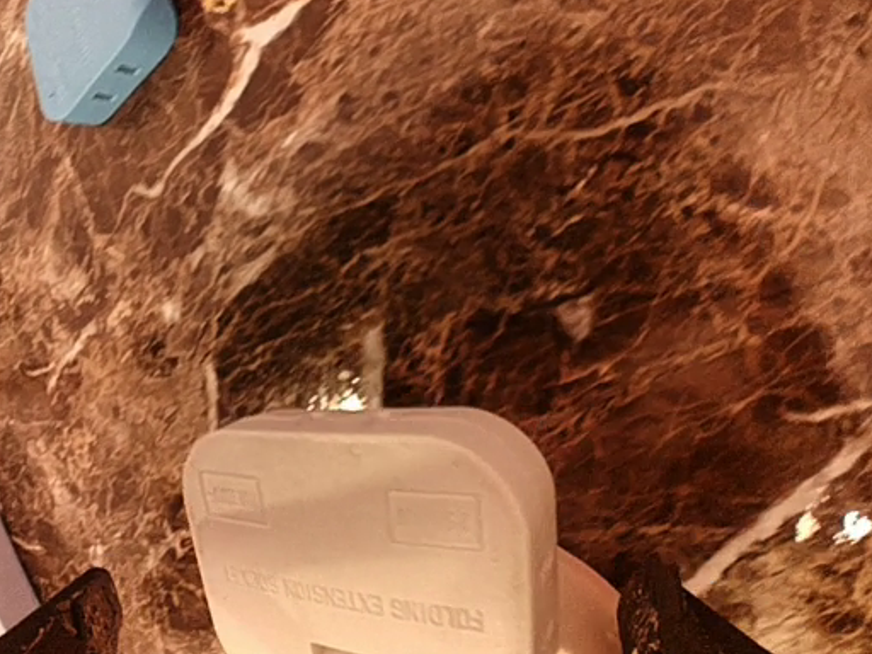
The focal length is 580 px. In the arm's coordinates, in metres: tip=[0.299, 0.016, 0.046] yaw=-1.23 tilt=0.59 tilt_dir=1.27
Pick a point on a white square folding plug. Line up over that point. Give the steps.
White square folding plug: at (370, 557)
Going straight down, the gripper lands at: (369, 608)
Offset right in the picture ~ 0.003 m
Offset up in the picture ~ 0.016 m
Picture right, in the arm's axes = (cos(yaw), sin(yaw)) = (cos(-1.23), sin(-1.23)) = (0.334, -0.942)
Picture up, in the arm's axes = (-sin(yaw), cos(yaw)) = (0.942, 0.334)
Move = offset right * picture right + offset up * picture up = 0.003 * (0.334, -0.942) + 0.016 * (0.942, 0.334) = (0.016, 0.003) m
New position = tip + move = (0.299, 0.016) + (0.016, 0.003) = (0.315, 0.019) m
Length of the move = sqrt(0.016**2 + 0.003**2) = 0.016 m
Lined up already (within 0.02 m)? 0.016 < 0.02, so yes
